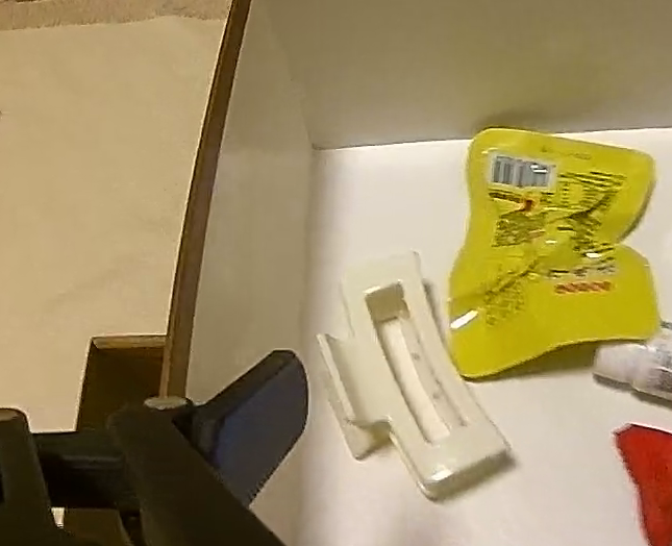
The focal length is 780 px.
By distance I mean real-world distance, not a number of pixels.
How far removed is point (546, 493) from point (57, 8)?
0.887 meters

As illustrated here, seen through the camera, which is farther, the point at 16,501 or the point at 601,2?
the point at 601,2

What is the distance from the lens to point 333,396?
0.986 feet

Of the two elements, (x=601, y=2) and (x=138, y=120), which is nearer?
(x=601, y=2)

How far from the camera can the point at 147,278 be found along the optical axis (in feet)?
2.276

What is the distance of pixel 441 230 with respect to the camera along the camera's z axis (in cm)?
32.7

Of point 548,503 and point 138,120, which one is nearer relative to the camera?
point 548,503

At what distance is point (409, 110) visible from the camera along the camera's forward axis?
0.329m

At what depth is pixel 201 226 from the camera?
8.48 inches

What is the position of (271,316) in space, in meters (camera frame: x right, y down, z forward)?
(-0.023, 0.015, 0.278)

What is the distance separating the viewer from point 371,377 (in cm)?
30.0

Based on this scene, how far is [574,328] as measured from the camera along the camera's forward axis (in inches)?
10.47

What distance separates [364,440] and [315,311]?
0.060 m

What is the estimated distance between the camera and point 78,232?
0.734 m

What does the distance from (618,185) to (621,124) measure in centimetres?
3.9

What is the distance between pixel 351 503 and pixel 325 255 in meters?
0.106

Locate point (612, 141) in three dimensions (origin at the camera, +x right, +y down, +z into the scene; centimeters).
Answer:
(12.4, -5.9, 33.1)

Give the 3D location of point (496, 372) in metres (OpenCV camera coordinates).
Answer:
(0.060, 0.039, 0.293)

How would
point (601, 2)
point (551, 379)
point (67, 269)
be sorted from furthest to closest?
point (67, 269), point (551, 379), point (601, 2)

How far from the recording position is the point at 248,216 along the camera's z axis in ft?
0.843

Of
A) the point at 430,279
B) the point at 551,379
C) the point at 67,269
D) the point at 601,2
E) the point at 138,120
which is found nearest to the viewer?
the point at 601,2

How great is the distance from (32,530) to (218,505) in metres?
0.020

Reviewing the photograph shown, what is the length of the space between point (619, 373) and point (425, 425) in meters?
0.072
